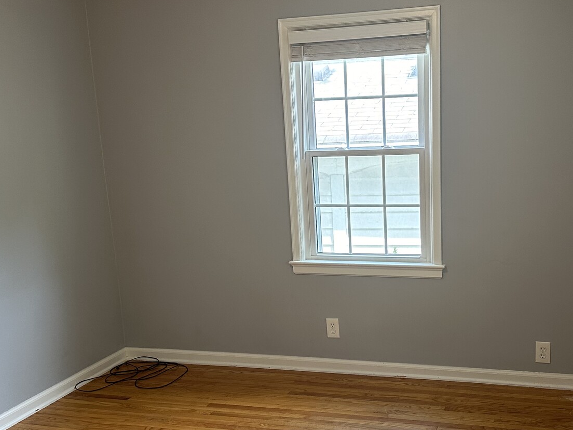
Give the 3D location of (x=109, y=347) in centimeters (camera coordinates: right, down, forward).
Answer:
(-118, 89, 492)

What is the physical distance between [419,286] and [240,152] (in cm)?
136

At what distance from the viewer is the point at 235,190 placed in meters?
4.56

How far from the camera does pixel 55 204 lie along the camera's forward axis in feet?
14.6

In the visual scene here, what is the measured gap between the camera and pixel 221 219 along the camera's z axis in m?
4.63

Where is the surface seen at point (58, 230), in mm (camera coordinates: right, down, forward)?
(-1353, 101, 4477)

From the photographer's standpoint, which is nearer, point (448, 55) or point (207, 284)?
point (448, 55)

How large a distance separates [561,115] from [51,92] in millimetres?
2896

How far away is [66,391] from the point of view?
14.8ft

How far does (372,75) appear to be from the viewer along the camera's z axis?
4.18 metres

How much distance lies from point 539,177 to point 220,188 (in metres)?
1.91

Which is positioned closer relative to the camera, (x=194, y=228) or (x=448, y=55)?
(x=448, y=55)

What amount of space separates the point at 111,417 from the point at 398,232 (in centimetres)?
195

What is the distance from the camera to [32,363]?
4291 millimetres

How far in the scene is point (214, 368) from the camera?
4758 mm

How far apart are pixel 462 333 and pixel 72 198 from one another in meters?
2.50

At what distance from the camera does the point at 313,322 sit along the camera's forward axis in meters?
4.54

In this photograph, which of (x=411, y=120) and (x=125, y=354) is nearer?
(x=411, y=120)

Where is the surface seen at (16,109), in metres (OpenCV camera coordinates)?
(-1.47, -0.56, 4.20)

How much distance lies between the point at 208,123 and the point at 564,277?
2.29 meters

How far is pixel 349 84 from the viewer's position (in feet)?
13.9
